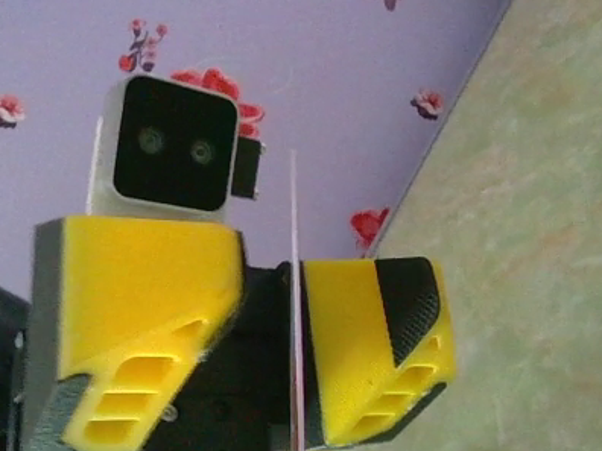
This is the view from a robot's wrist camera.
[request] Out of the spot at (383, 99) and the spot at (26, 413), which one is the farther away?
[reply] The farther one is the spot at (383, 99).
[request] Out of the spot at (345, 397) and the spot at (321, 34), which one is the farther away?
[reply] The farther one is the spot at (321, 34).
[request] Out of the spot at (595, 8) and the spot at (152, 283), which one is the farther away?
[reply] The farther one is the spot at (595, 8).
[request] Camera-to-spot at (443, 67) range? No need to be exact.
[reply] The depth is 77 cm.
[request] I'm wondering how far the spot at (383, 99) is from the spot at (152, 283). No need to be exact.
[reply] About 68 cm apart.
